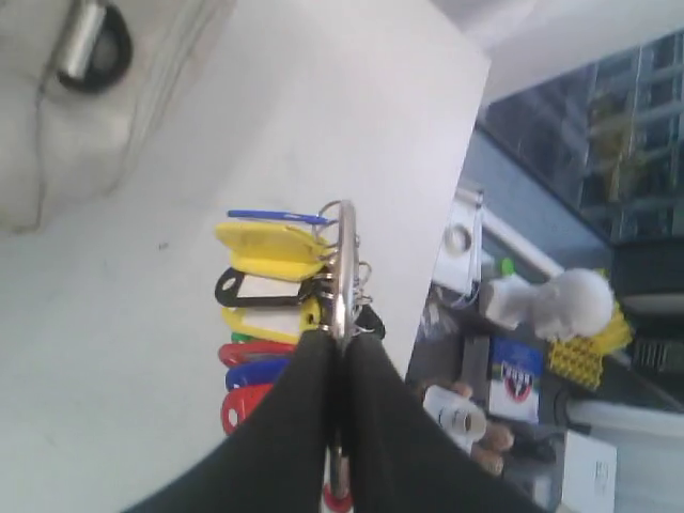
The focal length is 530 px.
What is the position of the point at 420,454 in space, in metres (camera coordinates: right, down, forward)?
(0.011, 0.030, 0.072)

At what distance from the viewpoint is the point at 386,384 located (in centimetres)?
9.3

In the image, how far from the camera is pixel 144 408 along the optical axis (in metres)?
0.37

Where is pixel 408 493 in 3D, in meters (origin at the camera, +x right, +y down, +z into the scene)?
(0.008, 0.031, 0.062)

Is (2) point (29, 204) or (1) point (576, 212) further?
(1) point (576, 212)

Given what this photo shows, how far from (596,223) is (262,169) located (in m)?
2.30

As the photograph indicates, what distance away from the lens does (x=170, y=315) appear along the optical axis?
39.2cm

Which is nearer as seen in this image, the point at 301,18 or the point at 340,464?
the point at 340,464

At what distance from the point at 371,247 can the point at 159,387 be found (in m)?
0.23

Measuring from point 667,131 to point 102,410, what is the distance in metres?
2.77

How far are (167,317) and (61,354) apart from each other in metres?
0.07

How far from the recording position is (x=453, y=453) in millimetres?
74

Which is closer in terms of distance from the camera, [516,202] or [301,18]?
[301,18]

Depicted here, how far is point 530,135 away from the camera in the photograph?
2238 millimetres

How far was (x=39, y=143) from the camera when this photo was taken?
0.24 m

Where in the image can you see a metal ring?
(342, 246)

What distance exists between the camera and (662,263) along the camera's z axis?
232.7cm

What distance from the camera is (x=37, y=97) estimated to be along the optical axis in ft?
0.83
